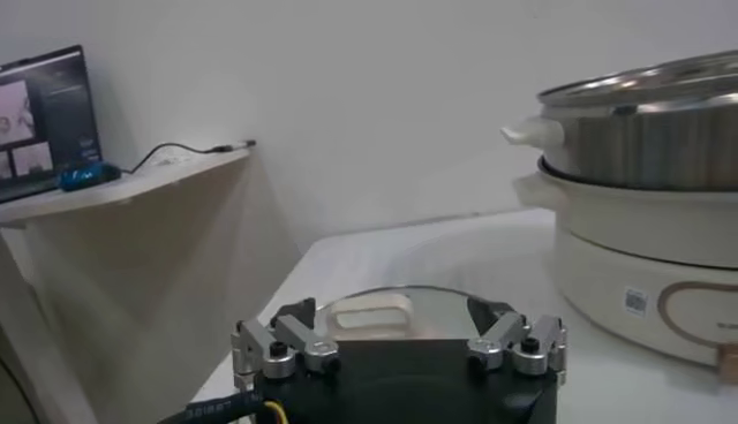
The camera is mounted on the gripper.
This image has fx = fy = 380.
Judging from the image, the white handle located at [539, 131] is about 57 millimetres long.
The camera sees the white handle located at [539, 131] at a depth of 339 millimetres.
